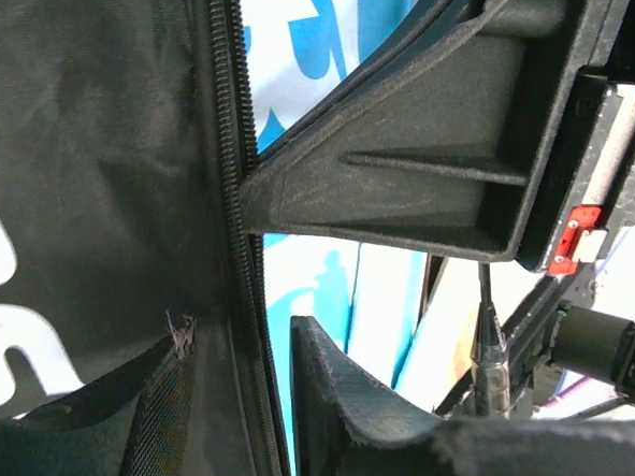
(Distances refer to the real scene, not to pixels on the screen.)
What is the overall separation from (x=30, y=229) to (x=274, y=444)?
0.123 meters

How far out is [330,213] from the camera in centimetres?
13.5

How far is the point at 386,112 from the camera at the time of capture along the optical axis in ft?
0.406

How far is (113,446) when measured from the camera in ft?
0.195

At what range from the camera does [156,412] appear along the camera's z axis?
0.081 meters

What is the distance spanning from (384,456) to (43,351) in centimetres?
14.5

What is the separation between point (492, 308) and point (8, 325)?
28.1cm

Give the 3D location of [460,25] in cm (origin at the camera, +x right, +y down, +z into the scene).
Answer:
(3.3, -5.0, 11.1)

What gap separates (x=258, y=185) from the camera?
0.130 m

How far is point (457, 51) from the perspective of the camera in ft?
0.391

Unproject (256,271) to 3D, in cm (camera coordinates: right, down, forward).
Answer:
(-2.1, 1.1, 15.4)

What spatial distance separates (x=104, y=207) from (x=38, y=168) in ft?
0.078

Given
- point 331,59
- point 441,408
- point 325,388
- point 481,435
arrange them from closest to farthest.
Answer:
point 481,435
point 325,388
point 331,59
point 441,408

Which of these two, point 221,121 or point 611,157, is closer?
point 611,157

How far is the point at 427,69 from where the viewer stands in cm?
11.5

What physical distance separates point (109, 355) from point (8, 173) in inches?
2.84

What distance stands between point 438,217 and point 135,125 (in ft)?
0.339

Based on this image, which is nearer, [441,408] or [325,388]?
[325,388]

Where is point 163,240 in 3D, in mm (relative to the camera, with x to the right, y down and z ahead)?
(-57, 1, 166)

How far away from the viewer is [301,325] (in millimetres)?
133

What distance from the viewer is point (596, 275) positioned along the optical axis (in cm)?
55.9

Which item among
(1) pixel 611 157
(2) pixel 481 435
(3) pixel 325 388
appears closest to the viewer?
(2) pixel 481 435

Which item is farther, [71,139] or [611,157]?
[71,139]
